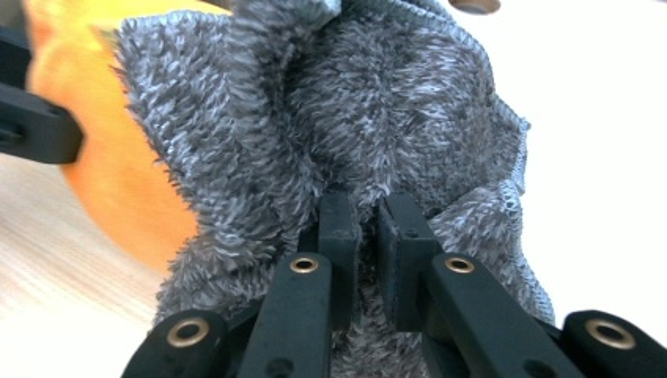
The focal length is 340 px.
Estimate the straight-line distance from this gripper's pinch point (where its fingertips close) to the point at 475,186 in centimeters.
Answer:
4.7

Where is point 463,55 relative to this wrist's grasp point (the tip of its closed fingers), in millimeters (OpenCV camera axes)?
(36, -52, 5)

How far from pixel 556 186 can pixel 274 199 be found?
0.627 feet

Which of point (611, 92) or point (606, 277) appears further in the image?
point (611, 92)

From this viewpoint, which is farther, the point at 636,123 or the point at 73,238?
the point at 636,123

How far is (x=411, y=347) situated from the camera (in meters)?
0.096

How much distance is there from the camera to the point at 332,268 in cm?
7.7

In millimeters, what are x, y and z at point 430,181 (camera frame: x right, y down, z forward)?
(33, -2, 116)

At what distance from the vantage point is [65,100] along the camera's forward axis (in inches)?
4.96

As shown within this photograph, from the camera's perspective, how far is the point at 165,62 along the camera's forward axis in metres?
0.089

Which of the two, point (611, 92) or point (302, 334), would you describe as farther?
point (611, 92)

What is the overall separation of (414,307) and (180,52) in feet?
0.288

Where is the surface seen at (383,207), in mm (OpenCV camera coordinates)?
(14, 5, 94)

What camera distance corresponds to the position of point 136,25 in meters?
0.089

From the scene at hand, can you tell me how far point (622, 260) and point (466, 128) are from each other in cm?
13.8

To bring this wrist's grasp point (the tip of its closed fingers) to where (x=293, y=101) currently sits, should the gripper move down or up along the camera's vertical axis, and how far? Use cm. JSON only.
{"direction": "up", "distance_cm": 3.2}

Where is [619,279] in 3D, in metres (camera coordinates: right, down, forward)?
(0.148, 0.047, 0.175)

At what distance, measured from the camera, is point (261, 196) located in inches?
3.65

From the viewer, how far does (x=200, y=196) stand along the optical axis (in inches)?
3.56

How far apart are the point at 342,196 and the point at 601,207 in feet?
0.610

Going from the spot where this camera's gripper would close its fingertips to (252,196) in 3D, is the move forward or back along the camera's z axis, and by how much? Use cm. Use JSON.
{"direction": "back", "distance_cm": 2.0}

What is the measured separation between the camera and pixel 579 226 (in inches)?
7.59

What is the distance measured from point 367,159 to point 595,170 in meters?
0.191

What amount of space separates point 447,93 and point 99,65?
0.121 metres

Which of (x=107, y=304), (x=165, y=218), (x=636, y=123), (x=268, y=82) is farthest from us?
(x=636, y=123)

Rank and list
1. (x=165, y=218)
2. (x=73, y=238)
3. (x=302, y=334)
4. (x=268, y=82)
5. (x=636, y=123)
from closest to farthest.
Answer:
(x=302, y=334) → (x=268, y=82) → (x=165, y=218) → (x=73, y=238) → (x=636, y=123)

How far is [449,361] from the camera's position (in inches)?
2.59
